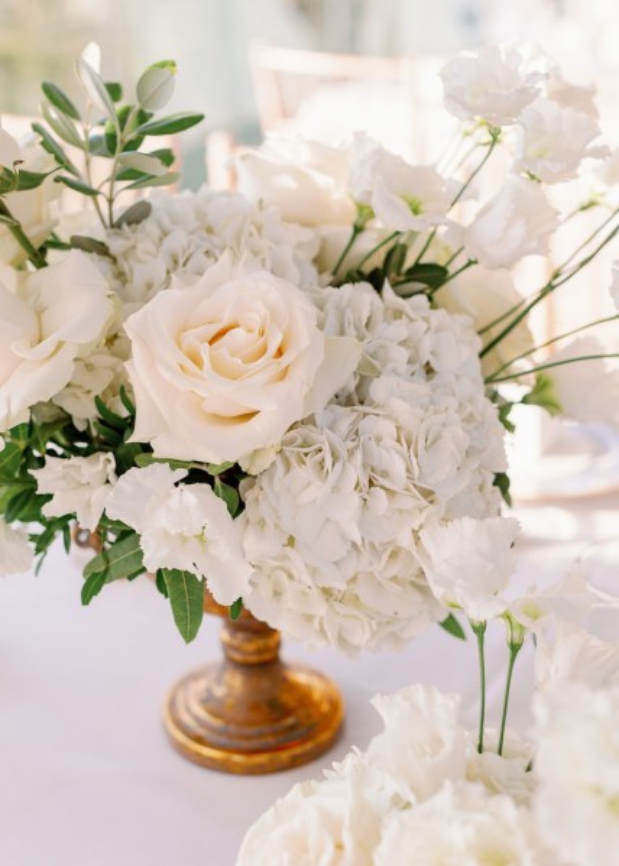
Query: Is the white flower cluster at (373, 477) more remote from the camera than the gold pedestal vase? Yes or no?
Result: No
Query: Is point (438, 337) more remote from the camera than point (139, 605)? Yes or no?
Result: No
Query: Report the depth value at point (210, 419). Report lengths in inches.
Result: 32.4 in
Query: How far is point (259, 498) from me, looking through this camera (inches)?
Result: 33.7 in
